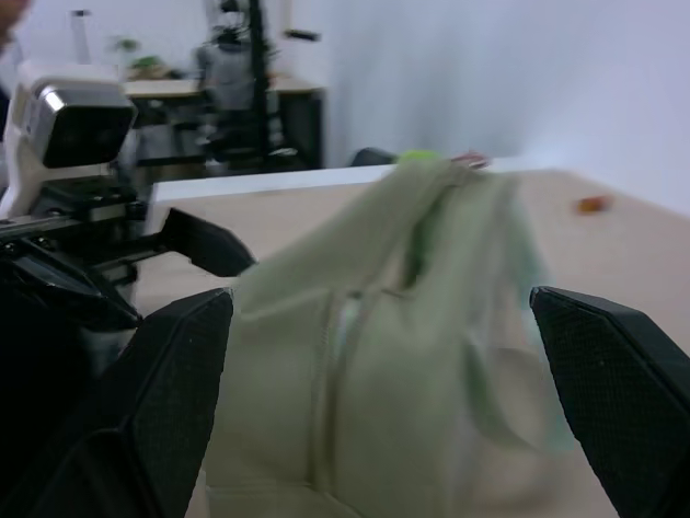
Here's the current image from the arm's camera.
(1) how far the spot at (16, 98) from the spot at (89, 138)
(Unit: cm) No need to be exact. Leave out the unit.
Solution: 3
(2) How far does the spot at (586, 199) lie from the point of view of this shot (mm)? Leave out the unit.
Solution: 636
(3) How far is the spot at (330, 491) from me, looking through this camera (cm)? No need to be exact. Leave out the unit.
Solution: 15
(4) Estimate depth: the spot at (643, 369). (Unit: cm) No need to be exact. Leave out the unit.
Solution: 7
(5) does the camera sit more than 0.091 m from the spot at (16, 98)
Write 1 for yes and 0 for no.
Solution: 1
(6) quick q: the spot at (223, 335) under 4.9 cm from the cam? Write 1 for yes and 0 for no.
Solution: 0
